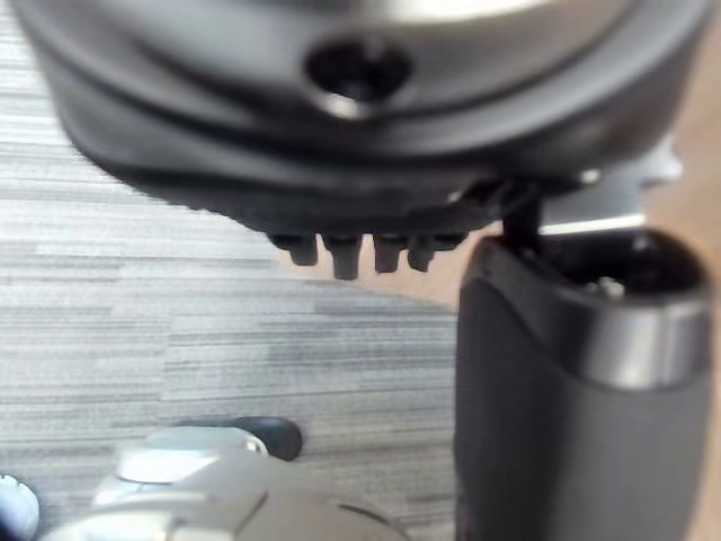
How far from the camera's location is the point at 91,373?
508 millimetres

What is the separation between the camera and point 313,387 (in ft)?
1.803

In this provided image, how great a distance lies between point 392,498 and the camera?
1.701 ft

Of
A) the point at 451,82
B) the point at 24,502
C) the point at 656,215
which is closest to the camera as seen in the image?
the point at 451,82

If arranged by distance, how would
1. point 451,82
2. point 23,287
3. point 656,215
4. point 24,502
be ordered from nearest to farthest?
point 451,82 → point 656,215 → point 24,502 → point 23,287

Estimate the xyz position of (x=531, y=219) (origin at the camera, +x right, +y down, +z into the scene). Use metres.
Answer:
(0.024, -0.011, 0.051)

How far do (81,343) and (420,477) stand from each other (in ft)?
1.859

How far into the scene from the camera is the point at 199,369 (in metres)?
0.533

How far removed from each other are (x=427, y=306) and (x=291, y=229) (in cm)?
55.8

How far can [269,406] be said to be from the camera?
0.532 m

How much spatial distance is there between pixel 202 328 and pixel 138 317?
101 mm

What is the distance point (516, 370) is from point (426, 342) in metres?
0.556

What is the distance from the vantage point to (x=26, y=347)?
50.3 cm

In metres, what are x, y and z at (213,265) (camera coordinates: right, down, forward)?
(-0.283, -0.047, 0.584)

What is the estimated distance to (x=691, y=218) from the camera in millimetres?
274

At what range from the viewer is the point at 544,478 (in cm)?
4.9

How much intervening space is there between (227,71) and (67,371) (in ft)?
2.158

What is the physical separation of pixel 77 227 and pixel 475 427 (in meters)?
0.742

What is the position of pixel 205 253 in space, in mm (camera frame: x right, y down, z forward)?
(-299, -69, 589)

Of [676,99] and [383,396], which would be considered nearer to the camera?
[676,99]

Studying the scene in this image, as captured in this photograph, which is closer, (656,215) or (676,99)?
(676,99)

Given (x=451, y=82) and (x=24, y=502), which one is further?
(x=24, y=502)

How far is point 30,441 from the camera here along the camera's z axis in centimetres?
47.0
